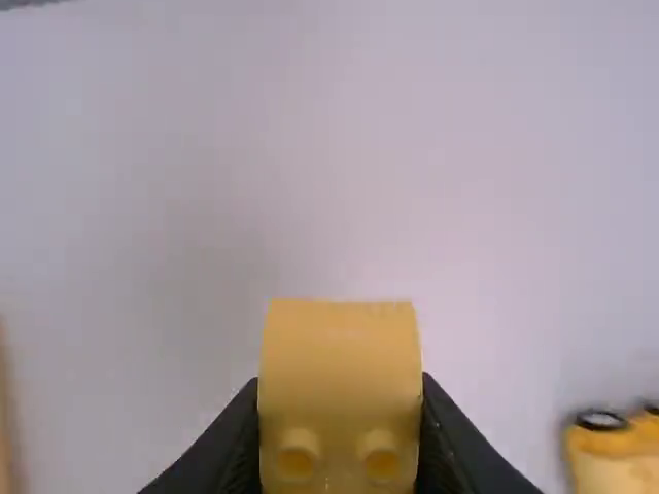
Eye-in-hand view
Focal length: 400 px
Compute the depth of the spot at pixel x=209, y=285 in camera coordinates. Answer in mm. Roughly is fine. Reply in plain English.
The camera is 257mm from the spot at pixel x=209, y=285.

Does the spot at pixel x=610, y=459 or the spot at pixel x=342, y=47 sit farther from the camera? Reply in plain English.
Farther: the spot at pixel x=342, y=47

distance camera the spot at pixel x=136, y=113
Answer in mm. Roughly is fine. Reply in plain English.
The camera is 263mm from the spot at pixel x=136, y=113.

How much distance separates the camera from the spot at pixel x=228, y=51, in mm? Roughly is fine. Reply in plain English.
Roughly 271mm from the viewpoint.

